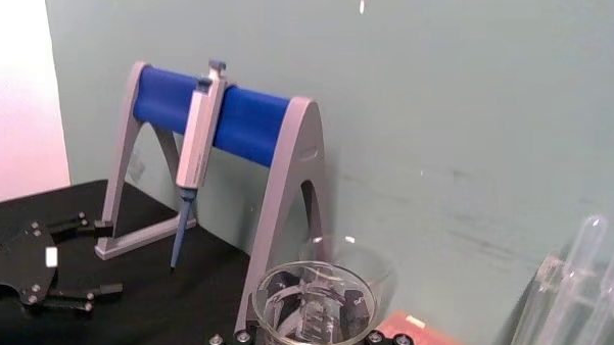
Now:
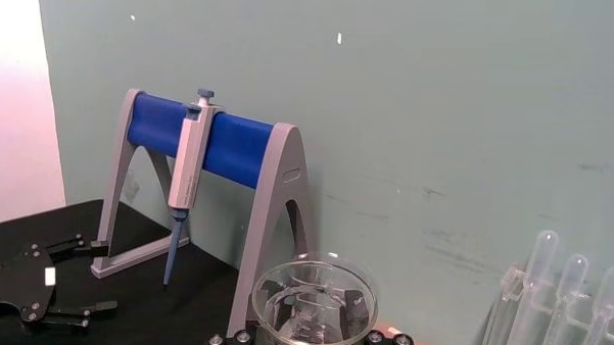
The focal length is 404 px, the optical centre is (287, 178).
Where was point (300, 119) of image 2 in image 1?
[318, 94]
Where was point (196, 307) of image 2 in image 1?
[204, 292]
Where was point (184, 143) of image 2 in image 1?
[193, 118]
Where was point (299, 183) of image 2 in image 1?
[316, 162]
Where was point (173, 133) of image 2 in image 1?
[181, 108]
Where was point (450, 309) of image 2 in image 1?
[475, 299]
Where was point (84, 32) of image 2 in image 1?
[87, 4]
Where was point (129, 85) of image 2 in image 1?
[134, 59]
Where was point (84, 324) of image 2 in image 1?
[87, 307]
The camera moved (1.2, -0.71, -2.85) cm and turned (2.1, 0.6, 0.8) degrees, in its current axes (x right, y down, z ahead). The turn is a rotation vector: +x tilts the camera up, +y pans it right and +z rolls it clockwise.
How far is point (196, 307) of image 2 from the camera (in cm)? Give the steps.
Same point in image 1: (204, 292)
Lens distortion: small
With the camera's turn undone = (204, 292) rotated by (-2.1, -0.6, -0.8) degrees = (200, 310)
Parallax in x = 200 - 196 = 4 px, too small to triangulate
Estimated depth ≈ 54.5 cm
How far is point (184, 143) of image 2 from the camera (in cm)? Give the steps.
Same point in image 1: (193, 118)
Lens distortion: small
With the camera's turn undone = (193, 118) rotated by (-2.1, -0.6, -0.8) degrees = (188, 134)
Parallax in y = 134 - 143 = -9 px, too small to triangulate
Estimated depth ≈ 44.6 cm
